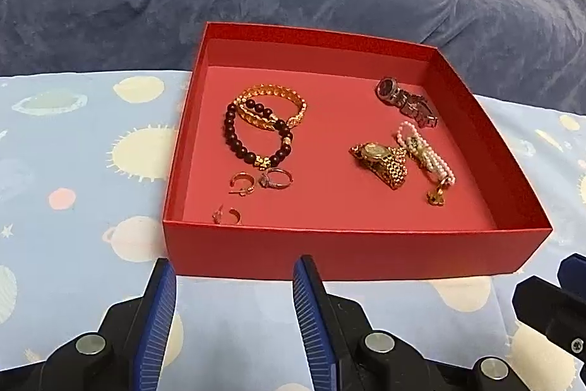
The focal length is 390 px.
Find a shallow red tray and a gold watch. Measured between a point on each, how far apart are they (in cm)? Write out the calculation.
Shallow red tray: at (335, 251), depth ≈ 19.8 cm
Gold watch: at (379, 156), depth ≈ 27.9 cm
Offset in the image plane ≈ 7.7 cm
Depth offset = 27.9 - 19.8 = 8.1 cm
Straight-line distance = sqrt(offset in the image plane^2 + depth offset^2) = sqrt(7.7^2 + 8.1^2) = 11.2 cm
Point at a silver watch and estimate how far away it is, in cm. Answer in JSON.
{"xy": [408, 103], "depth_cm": 34.1}
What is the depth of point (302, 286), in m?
0.109
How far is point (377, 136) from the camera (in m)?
0.322
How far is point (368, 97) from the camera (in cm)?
36.4
